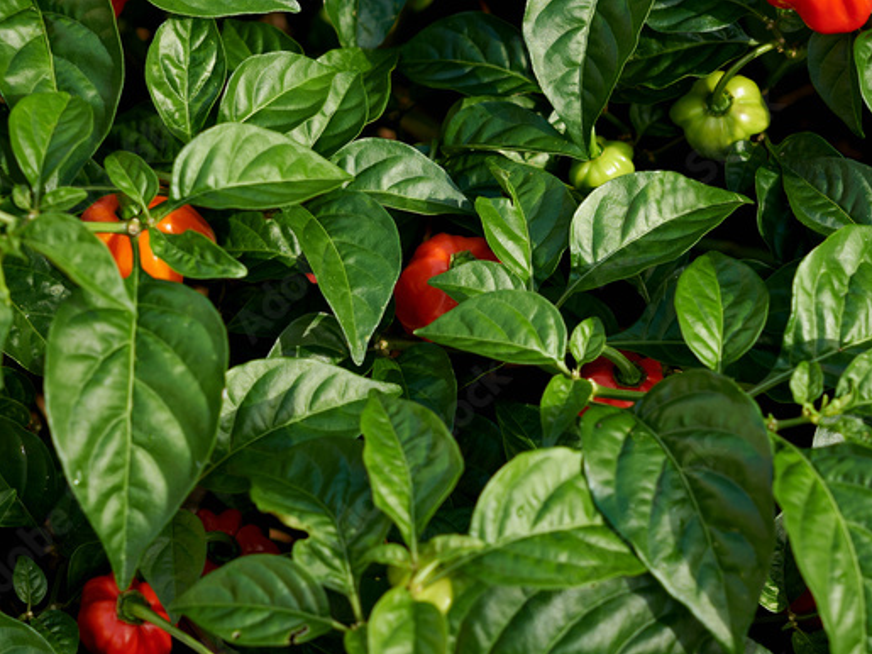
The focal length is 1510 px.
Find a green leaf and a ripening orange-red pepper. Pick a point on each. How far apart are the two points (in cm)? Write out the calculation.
Green leaf: at (596, 653), depth ≈ 39.3 cm
Ripening orange-red pepper: at (146, 243), depth ≈ 42.5 cm
Offset across the image ≈ 16.4 cm
Depth offset = 42.5 − 39.3 = 3.2 cm
Total distance = √(offset across the image² + depth offset²) = √(16.4² + 3.2²) = 16.7 cm
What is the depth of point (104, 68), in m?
0.432
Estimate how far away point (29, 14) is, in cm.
43.9
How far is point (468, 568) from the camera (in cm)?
38.4
